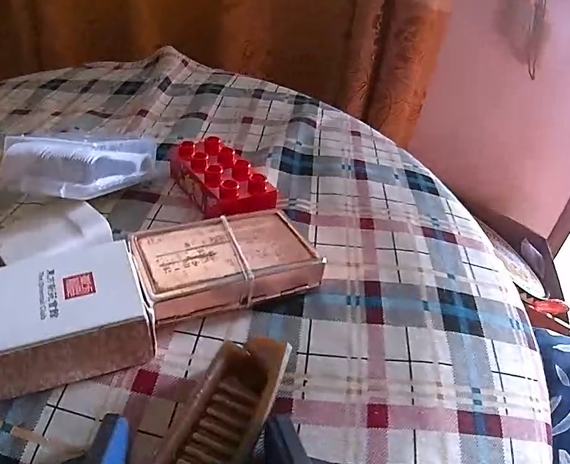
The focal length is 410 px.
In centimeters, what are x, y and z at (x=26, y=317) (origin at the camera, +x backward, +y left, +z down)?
(-11.0, 8.2, 2.5)

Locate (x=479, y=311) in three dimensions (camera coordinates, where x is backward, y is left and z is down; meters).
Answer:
(-0.172, -0.091, 0.031)

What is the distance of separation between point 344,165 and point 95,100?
215mm

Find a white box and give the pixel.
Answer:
(43,315)

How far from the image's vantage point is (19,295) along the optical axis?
11.6cm

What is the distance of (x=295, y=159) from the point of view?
0.257 meters

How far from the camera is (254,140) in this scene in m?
0.275

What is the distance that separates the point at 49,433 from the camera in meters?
0.103

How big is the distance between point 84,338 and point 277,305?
0.078 m

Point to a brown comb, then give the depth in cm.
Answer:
(196,462), 9.9 cm

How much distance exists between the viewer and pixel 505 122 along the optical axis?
28.15 inches

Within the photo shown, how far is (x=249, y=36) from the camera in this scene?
1.892 feet

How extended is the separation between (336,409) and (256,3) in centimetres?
58.7

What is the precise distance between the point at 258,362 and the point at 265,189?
97 millimetres

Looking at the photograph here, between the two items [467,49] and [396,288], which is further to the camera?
[467,49]

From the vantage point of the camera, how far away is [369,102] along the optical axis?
587mm

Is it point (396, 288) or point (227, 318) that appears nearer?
point (227, 318)

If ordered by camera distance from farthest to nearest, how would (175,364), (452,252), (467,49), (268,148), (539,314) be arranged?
(467,49) > (539,314) > (268,148) > (452,252) > (175,364)

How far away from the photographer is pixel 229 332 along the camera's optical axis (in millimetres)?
149
